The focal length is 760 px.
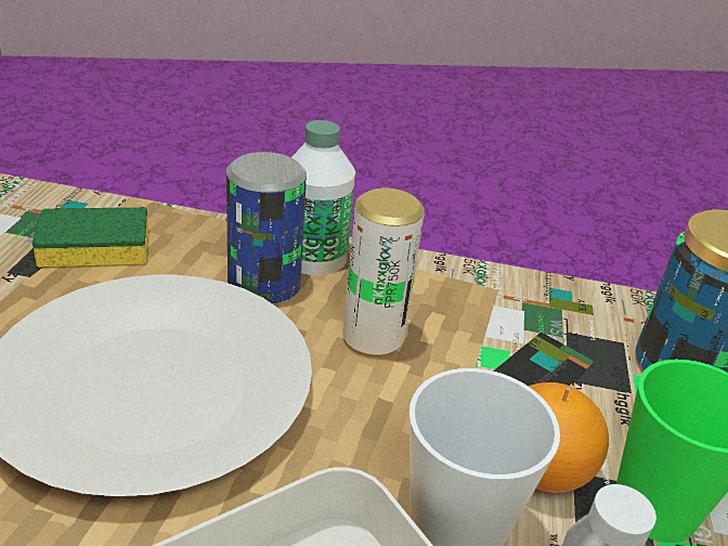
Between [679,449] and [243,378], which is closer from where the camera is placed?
[679,449]

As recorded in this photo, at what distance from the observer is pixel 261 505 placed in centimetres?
44.5

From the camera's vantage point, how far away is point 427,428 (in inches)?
18.86

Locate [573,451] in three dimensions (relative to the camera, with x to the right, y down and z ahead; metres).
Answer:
(0.136, 0.116, 0.491)

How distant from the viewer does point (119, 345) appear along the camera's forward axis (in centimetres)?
61.0

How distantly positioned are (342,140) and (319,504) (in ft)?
8.001

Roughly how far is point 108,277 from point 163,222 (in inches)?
4.11

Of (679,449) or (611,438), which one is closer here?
(679,449)

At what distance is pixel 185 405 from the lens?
1.844 feet

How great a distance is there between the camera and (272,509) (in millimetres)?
454

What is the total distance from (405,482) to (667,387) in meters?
0.190

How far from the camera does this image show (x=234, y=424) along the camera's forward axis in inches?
21.57

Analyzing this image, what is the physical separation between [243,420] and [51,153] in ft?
7.420

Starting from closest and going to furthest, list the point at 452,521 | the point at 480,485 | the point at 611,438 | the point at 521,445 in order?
1. the point at 480,485
2. the point at 452,521
3. the point at 521,445
4. the point at 611,438

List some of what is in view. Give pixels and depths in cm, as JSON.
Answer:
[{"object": "card", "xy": [545, 362], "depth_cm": 64.7}, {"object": "cup", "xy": [478, 440], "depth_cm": 49.7}, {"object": "plate", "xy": [142, 385], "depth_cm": 57.6}, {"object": "can", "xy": [265, 224], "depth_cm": 62.3}]

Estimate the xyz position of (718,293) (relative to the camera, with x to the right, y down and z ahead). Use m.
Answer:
(0.266, 0.015, 0.566)

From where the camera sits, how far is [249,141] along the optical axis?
2751 mm

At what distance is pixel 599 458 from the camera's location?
50.2cm
